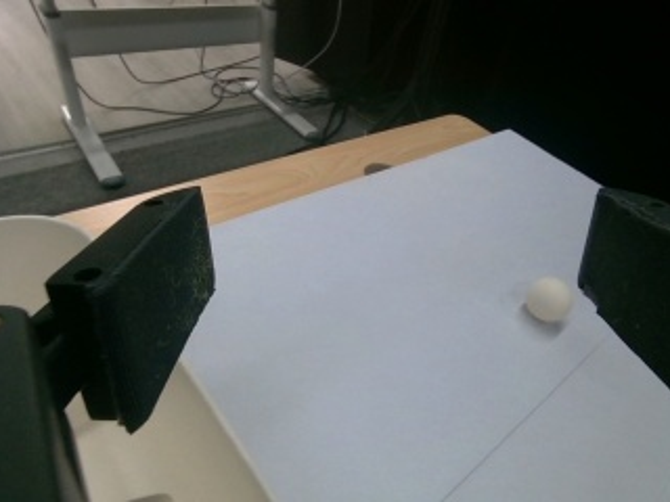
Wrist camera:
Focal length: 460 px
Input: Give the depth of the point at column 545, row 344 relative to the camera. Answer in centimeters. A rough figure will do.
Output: About 38 centimeters from the camera.
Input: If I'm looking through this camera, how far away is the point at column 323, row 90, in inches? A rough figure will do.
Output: Looks like 92 inches.
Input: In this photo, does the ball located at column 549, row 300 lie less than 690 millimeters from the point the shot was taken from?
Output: Yes
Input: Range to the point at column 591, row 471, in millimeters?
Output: That's 301 millimeters.
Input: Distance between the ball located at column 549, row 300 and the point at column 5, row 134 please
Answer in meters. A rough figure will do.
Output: Roughly 1.94 meters.
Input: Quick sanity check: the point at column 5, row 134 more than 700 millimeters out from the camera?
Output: Yes
